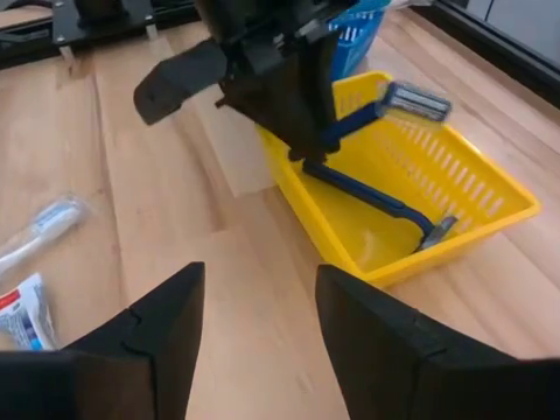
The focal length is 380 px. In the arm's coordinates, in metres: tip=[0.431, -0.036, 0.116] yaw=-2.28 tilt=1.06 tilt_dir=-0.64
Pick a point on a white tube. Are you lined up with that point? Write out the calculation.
White tube: at (19, 309)
Spot straight below the gripper: (278, 395)
Error right in the image ~ -0.154 m
Error up in the image ~ 0.046 m
Image right, in the arm's axes = (cos(yaw), sin(yaw)) = (cos(-2.28), sin(-2.28)) = (-0.651, -0.759)
Image up, in the arm's axes = (-sin(yaw), cos(yaw)) = (0.759, -0.651)
Move = error right * image right + error up * image up = -0.154 * (-0.651, -0.759) + 0.046 * (0.759, -0.651) = (0.135, 0.087) m
Target = tip + move = (0.431, -0.036) + (0.135, 0.087) = (0.566, 0.051) m
Length of the move = sqrt(0.135**2 + 0.087**2) = 0.161 m
Lined up (within 0.02 m)? 0.161 >= 0.02, so no
